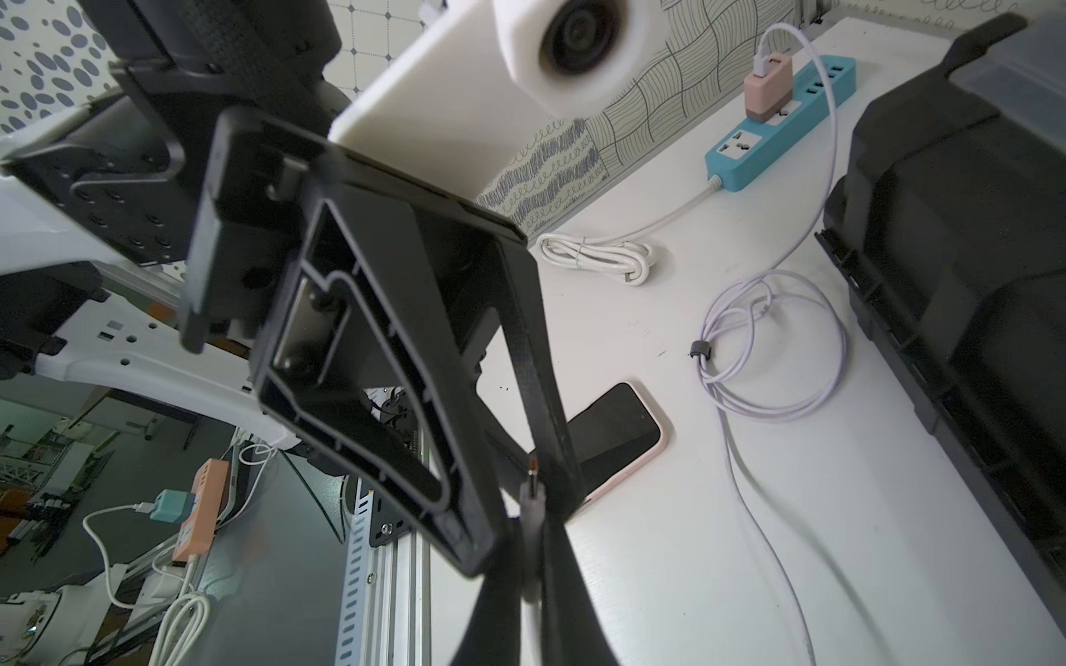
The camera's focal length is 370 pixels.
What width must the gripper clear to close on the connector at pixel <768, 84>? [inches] about 2.2 inches
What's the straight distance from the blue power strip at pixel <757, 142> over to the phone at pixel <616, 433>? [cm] about 34.2 centimetres
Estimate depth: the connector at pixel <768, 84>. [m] about 0.398 metres
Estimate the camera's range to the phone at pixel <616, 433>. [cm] about 36.5 centimetres
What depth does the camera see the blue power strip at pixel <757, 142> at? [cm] about 42.0 centimetres
